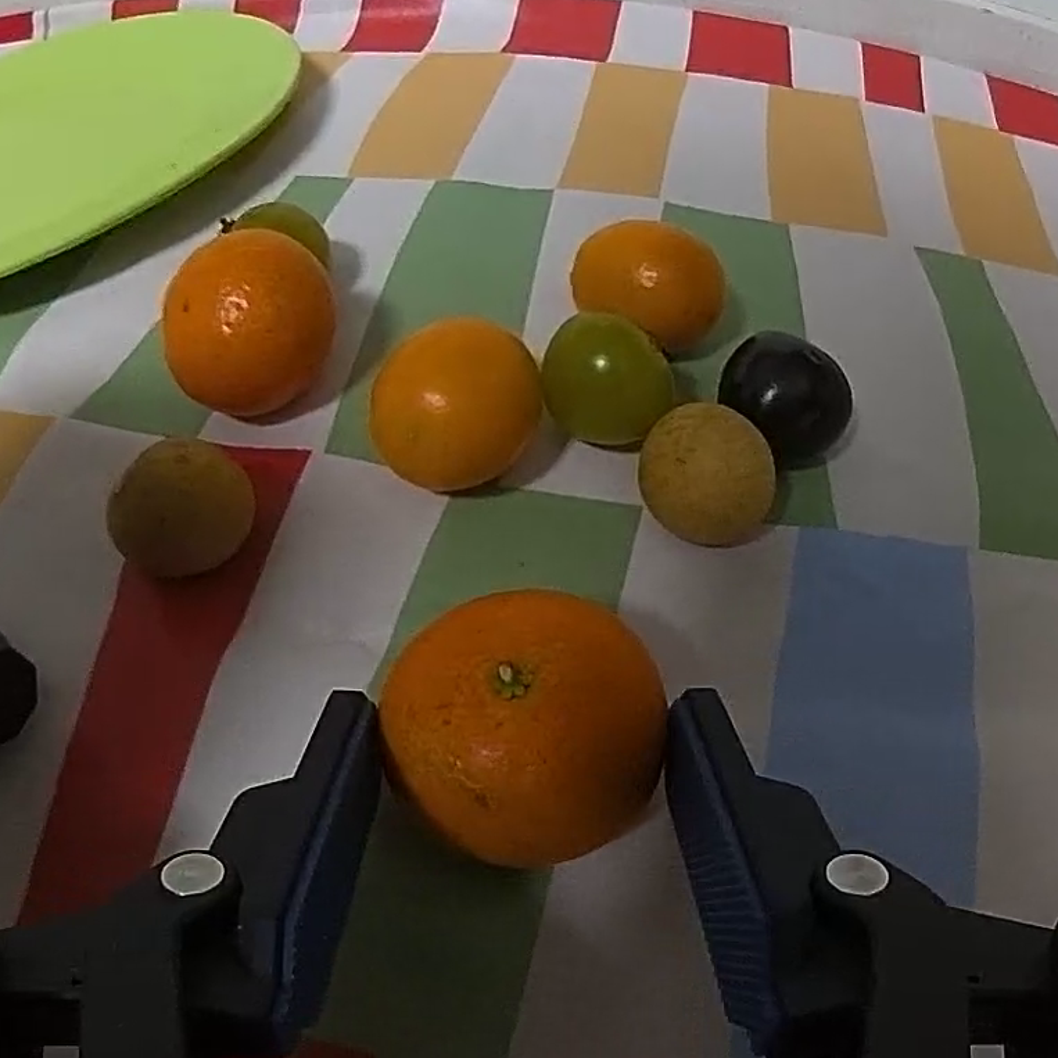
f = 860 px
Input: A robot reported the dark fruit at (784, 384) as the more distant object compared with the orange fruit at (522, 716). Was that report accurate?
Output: Yes
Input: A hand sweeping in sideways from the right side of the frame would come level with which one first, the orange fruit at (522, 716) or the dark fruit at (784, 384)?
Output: The dark fruit
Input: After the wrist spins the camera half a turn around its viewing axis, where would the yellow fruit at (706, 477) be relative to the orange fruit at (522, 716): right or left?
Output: Left
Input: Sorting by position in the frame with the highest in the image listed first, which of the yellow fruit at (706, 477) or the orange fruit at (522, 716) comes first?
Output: The yellow fruit
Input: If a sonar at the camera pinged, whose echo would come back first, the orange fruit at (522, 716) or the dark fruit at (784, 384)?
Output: The orange fruit
